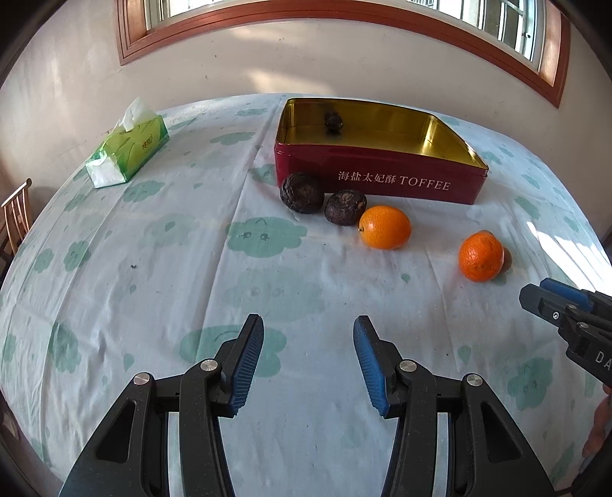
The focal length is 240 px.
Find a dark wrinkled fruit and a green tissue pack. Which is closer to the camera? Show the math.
Dark wrinkled fruit: pixel (302, 194), depth: about 19.2 cm
Green tissue pack: pixel (141, 133), depth: about 25.9 cm
Comparison: 19.2 < 25.9
Closer to the camera: dark wrinkled fruit
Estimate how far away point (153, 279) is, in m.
0.163
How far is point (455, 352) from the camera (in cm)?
12.9
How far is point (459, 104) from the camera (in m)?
0.489
